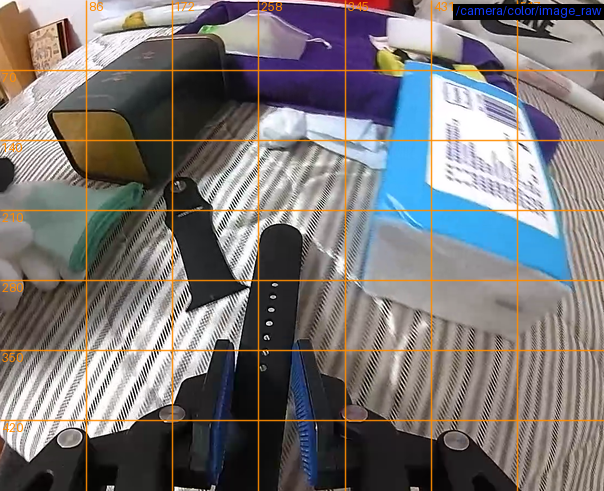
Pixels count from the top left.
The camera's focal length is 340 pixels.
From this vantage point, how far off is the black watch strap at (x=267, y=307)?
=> ~5.3 inches
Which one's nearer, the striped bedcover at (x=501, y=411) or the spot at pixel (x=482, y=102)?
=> the striped bedcover at (x=501, y=411)
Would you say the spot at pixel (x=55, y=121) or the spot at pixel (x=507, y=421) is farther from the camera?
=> the spot at pixel (x=55, y=121)
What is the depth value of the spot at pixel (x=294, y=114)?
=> ~8.6 inches
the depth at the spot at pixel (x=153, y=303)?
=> ~6.1 inches
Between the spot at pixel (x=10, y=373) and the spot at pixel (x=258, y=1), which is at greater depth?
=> the spot at pixel (x=258, y=1)
